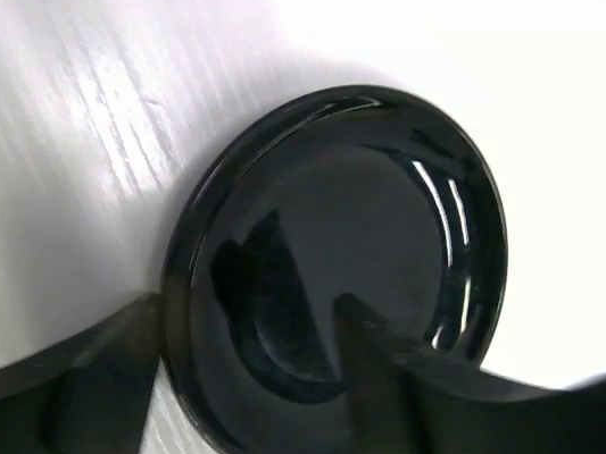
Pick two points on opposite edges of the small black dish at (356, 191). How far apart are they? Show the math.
Actual size ~ 14.2 cm
Edges: (185, 409), (473, 145)
Apparent size = sqrt((473 - 185)**2 + (409 - 145)**2) = 391 px
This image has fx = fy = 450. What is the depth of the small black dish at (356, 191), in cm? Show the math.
Distance from the camera = focal length * actual size / apparent size = 450 * 14.2 / 391 = 16.3 cm
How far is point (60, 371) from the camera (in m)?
0.085
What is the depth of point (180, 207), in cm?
14.9
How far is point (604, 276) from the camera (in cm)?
25.6
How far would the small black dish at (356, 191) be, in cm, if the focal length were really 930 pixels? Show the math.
Distance from the camera = focal length * actual size / apparent size = 930 * 14.2 / 391 = 33.8 cm
